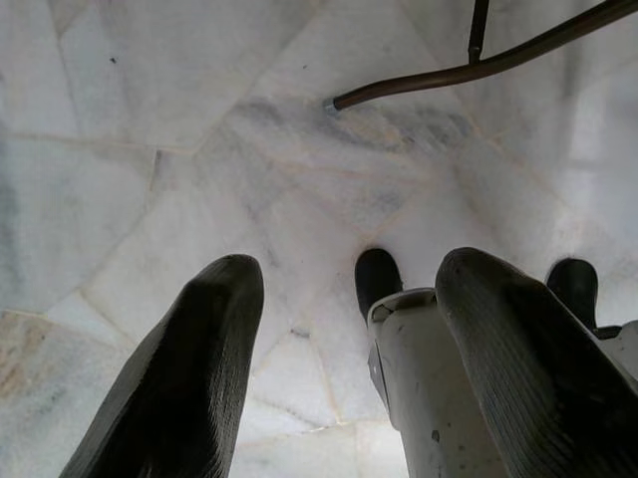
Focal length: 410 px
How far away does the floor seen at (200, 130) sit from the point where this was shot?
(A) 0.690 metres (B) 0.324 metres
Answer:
A
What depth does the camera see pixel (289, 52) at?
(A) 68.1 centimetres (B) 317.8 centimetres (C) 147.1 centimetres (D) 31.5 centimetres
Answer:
A
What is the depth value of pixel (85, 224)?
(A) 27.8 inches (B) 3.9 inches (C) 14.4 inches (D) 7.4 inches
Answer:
A
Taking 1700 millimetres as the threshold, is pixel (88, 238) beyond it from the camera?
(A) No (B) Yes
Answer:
A
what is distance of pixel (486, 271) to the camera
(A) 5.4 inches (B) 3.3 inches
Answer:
B
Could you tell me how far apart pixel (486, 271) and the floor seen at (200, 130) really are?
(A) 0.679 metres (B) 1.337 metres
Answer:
A
